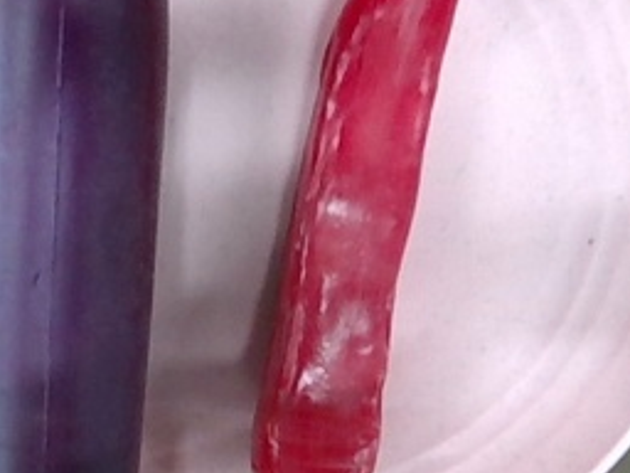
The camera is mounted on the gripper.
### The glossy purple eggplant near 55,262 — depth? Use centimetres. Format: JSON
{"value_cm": 16.2}

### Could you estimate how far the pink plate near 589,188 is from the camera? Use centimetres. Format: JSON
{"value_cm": 22.7}

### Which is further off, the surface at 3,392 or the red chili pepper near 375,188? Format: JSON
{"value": "red chili pepper near 375,188"}

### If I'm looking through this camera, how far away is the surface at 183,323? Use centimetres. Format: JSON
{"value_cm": 23.1}

